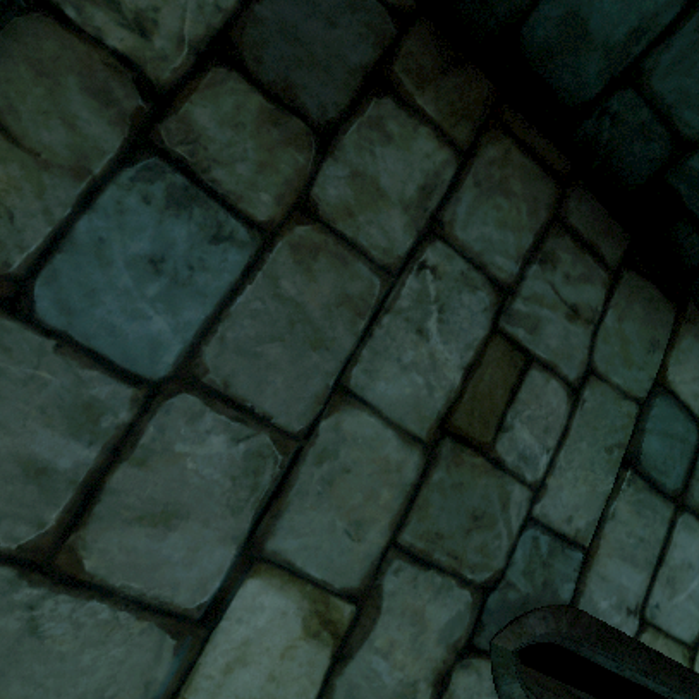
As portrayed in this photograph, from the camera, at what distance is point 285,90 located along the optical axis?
137 cm

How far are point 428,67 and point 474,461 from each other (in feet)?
3.60

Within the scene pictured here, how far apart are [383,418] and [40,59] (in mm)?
1048

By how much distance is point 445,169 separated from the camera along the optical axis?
4.98ft

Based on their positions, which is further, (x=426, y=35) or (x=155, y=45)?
(x=426, y=35)

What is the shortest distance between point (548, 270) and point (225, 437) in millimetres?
1063

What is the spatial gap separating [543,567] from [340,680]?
671 mm

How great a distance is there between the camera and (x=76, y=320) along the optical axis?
1179 millimetres

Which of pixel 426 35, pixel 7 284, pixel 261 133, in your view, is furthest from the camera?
pixel 426 35

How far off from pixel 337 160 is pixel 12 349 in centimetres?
82

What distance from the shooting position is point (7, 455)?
1126 mm

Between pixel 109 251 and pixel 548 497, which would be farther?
pixel 548 497

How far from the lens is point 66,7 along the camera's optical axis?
3.94 ft

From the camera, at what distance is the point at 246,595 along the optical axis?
4.17 feet

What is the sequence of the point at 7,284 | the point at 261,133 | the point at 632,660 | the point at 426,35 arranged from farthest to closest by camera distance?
the point at 632,660 > the point at 426,35 > the point at 261,133 > the point at 7,284

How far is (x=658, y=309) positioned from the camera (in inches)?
72.0

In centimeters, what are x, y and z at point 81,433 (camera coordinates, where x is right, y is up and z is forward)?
(-52, -17, 117)

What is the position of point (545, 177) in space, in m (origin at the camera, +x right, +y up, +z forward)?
(0.62, 0.53, 1.66)

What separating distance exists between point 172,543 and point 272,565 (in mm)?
229

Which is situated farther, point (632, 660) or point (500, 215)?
point (632, 660)

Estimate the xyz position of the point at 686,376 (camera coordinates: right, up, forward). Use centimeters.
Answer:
(123, -10, 187)

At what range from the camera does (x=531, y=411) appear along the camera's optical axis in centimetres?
160

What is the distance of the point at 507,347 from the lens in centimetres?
158
